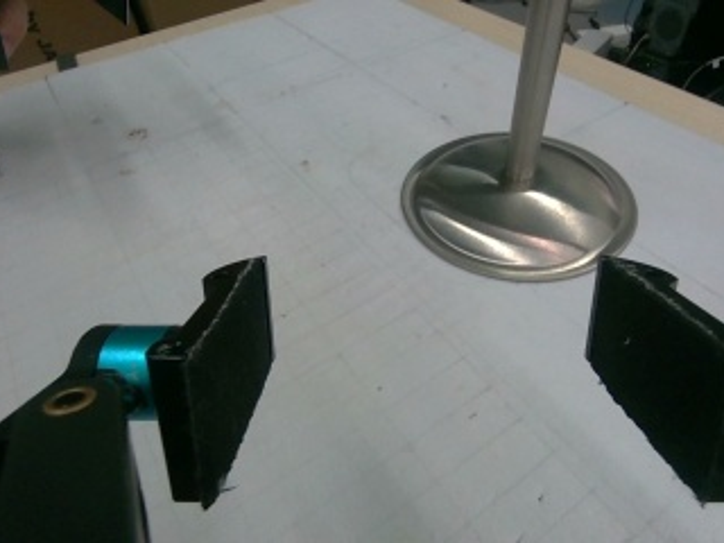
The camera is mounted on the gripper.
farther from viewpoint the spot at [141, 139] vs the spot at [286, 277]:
spot at [141, 139]
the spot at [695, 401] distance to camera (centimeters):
7.2
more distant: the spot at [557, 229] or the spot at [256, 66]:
spot at [256, 66]
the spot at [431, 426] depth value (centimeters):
21.6
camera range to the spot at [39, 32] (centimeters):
158.8
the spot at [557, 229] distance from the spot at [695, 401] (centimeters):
22.7
